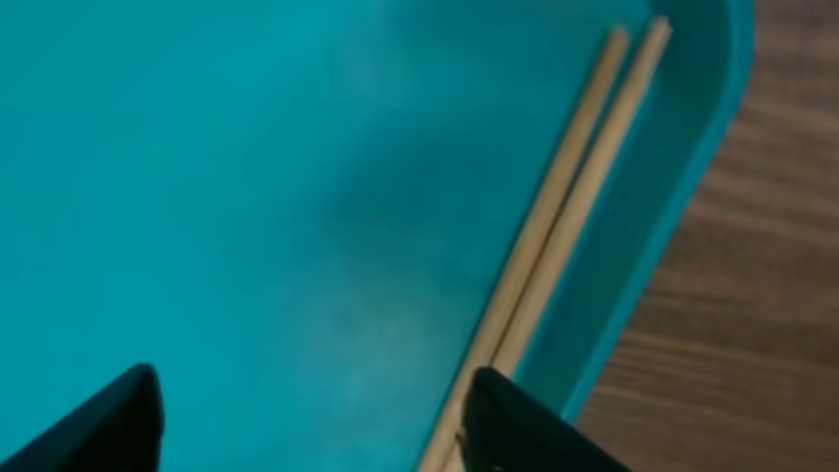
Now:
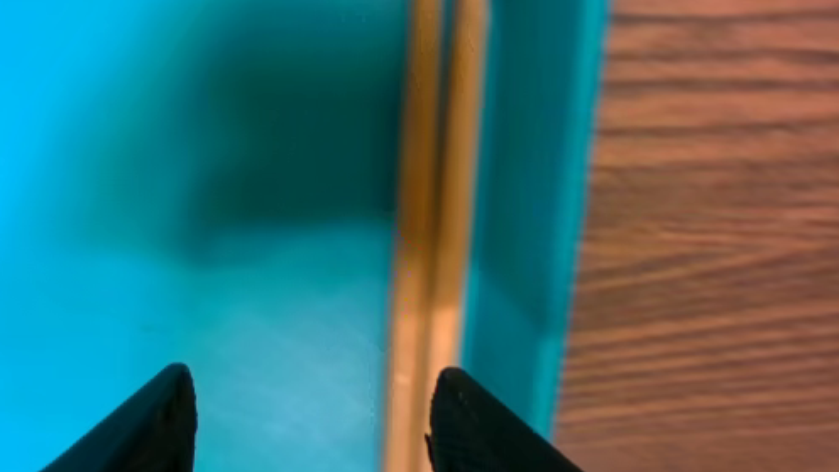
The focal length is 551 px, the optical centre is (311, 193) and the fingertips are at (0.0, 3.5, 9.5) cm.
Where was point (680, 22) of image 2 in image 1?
[792, 123]
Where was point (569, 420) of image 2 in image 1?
[605, 392]
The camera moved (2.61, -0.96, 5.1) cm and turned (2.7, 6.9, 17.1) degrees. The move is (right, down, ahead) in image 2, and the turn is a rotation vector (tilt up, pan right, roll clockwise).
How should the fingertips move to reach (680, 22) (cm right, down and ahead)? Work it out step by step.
In image 1: (792, 123)
Lens distortion: small
Corrected for the turn = (792, 123) rotated by (-2.7, -6.9, -17.1) degrees = (650, 38)
Disparity in x = 650 - 680 = -30 px
Pixels from centre = 650 - 311 = 339 px
Depth = (focal length * move right - pixels from centre * move ahead) / disparity = (551 * 2.61 - 339 * 5.1) / (-30) = (1438.11 - 1728.9) / (-30) = -290.79 / (-30) = 9.7 cm
Right of the camera = (x - centre x) * depth / focal length = (680 - 311) * 9.7 / 551 = 6.5 cm
Down from the camera = (y - centre y) * depth / focal length = (22 - 193) * 9.7 / 551 = -3.0 cm
From the fingertips = (right, down, depth) - fingertips = (6.5, -3.0, 9.7) - (0.0, 3.5, 9.5) = (6.5, -6.5, 0.2) cm
Between the fingers? no
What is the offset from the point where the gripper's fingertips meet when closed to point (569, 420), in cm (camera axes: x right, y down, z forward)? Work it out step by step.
In image 1: (605, 392)
Lens distortion: small
Corrected for the turn = (605, 392) rotated by (-2.7, -6.9, -17.1) degrees = (575, 326)
Disparity in y = 326 - 420 = -94 px
Pixels from centre = 326 - 193 = 133 px
Depth = (focal length * move down - pixels from centre * move ahead) / disparity = (551 * (-0.96) - 133 * 5.1) / (-94) = (-528.96 - 678.3) / (-94) = -1207.26 / (-94) = 12.8 cm
Right of the camera = (x - centre x) * depth / focal length = (569 - 311) * 12.8 / 551 = 6.0 cm
Down from the camera = (y - centre y) * depth / focal length = (420 - 193) * 12.8 / 551 = 5.3 cm
From the fingertips = (right, down, depth) - fingertips = (6.0, 5.3, 12.8) - (0.0, 3.5, 9.5) = (6.0, 1.8, 3.3) cm
Between the fingers? no
